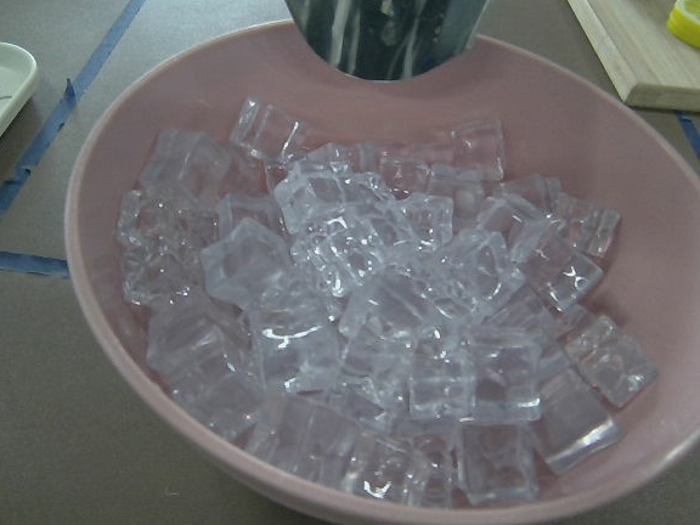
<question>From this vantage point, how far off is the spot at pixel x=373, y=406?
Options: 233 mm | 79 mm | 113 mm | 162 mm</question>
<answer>162 mm</answer>
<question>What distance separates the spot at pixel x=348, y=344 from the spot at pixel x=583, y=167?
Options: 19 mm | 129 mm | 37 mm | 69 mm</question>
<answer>129 mm</answer>
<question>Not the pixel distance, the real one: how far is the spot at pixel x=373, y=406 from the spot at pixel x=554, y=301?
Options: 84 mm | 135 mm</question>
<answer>84 mm</answer>
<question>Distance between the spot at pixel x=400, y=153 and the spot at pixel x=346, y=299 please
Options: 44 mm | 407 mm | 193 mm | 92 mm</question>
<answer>92 mm</answer>
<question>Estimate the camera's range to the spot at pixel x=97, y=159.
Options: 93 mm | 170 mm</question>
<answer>170 mm</answer>
